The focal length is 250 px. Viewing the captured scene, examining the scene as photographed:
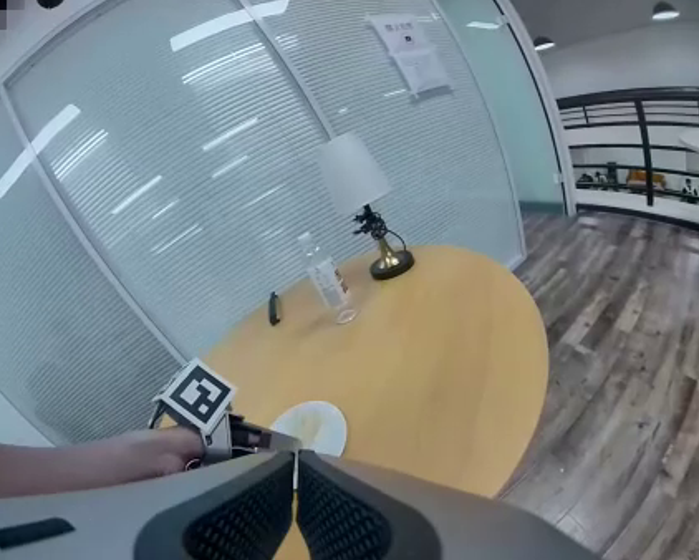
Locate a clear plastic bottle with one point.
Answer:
(332, 284)

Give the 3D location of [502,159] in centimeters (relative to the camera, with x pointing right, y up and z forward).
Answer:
(102.2, 81.4, 156.2)

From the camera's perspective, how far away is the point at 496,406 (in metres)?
0.279

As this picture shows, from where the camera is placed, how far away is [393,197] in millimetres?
1271

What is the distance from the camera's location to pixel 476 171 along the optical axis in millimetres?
1479

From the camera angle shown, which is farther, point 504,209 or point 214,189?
point 504,209

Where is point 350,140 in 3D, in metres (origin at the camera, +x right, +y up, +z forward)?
(0.011, 0.348, 0.608)

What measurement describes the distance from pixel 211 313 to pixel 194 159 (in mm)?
674

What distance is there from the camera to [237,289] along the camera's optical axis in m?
1.031

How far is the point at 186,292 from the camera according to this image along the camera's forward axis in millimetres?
943

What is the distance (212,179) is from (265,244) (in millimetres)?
357

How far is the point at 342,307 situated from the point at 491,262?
372 millimetres

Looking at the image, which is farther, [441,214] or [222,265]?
[441,214]

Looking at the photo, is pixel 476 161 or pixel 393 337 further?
pixel 476 161

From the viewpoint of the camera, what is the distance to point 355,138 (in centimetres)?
62.0

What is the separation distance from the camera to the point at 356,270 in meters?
0.909

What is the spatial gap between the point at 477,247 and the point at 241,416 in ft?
5.510

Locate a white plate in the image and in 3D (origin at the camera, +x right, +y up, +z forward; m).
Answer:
(320, 426), at (-0.040, -0.233, 0.353)

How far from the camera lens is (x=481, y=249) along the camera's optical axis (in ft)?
5.232

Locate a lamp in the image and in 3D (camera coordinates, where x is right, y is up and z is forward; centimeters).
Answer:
[361, 194], at (3.3, 21.1, 62.7)
